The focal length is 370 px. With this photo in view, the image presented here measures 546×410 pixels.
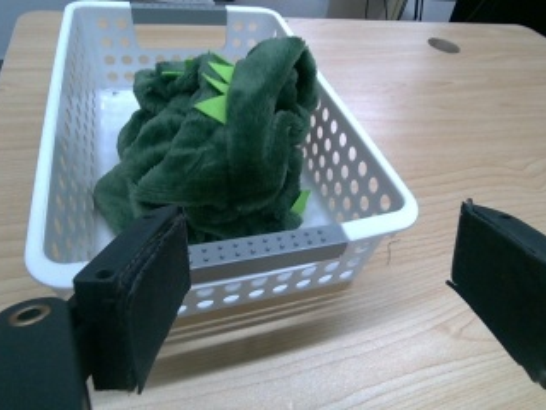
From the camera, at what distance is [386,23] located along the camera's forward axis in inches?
22.42

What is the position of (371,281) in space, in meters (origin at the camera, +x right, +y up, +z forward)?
(0.064, -0.050, 0.241)

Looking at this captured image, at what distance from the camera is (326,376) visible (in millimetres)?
197

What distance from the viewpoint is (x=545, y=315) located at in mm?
67

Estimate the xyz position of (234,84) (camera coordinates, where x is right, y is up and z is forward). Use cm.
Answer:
(-1.9, 5.9, 18.3)

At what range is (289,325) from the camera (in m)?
0.214

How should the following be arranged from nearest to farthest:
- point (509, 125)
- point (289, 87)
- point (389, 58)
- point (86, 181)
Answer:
point (289, 87) → point (86, 181) → point (509, 125) → point (389, 58)

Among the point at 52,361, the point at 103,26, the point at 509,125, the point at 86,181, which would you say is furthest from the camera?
the point at 509,125

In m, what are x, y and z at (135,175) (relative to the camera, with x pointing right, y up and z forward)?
(-0.079, 0.017, 0.214)

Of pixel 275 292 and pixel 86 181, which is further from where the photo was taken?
pixel 86 181

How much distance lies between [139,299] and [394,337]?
187 millimetres

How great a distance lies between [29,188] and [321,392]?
0.754ft

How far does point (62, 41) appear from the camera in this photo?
0.800 ft

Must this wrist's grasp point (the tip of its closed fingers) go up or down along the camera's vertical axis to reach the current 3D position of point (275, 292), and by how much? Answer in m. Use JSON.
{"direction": "down", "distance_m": 0.043}

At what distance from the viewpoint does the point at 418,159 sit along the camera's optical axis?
13.35 inches

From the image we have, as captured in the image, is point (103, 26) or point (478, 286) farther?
point (103, 26)

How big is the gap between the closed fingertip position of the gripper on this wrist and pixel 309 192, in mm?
153

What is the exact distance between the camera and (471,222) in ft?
0.293

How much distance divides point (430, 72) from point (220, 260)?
0.434m

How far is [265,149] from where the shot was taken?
176 millimetres

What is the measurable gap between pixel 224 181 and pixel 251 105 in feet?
0.126

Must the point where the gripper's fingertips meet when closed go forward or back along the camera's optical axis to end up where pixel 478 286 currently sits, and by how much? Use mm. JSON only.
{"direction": "back", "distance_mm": 26}

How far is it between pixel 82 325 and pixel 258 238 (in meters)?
0.097

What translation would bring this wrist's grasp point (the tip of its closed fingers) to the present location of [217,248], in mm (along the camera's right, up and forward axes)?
(-35, -10, 39)

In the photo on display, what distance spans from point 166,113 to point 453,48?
0.483 meters

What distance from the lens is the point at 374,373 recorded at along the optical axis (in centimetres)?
20.1
